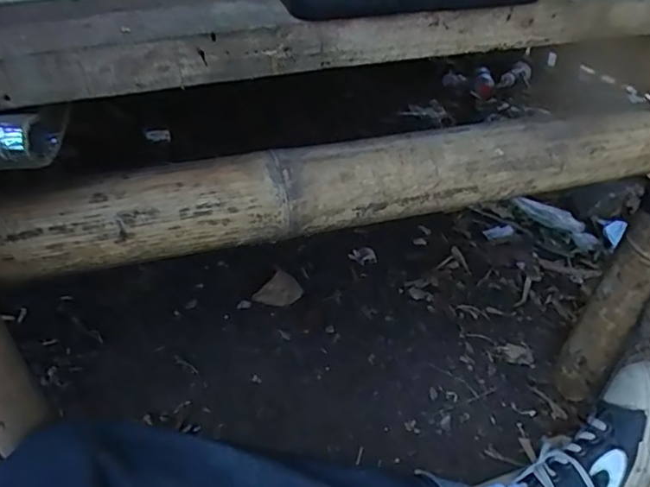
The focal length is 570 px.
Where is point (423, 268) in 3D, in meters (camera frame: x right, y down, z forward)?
(0.174, 0.044, 1.004)

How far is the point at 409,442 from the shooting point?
0.736 metres

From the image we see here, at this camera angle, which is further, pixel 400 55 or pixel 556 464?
pixel 556 464

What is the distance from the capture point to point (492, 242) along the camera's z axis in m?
1.102

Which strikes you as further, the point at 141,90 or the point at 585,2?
the point at 585,2

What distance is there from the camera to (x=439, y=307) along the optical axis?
0.914 m

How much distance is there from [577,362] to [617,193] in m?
0.540

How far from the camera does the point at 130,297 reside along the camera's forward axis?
2.828ft

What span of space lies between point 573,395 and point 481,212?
0.457 m

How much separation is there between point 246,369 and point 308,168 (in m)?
0.447

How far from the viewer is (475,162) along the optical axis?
1.457 feet

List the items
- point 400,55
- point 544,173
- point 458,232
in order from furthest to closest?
point 458,232
point 544,173
point 400,55

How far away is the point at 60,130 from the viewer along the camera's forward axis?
13.26 inches

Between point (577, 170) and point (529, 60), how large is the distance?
1471 millimetres

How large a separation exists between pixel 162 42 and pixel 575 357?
69.1 centimetres

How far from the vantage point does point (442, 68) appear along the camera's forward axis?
5.503ft

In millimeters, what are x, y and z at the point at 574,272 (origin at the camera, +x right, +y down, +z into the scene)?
(462, 54, 1042)

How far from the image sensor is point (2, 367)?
363 millimetres

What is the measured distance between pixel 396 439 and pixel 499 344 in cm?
24.1

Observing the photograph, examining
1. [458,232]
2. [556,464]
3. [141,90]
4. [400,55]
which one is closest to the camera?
[141,90]

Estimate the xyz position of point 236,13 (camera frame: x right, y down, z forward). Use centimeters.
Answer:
(-5.1, -13.4, 33.0)

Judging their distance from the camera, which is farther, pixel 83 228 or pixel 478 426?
pixel 478 426

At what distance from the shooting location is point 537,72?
5.856ft
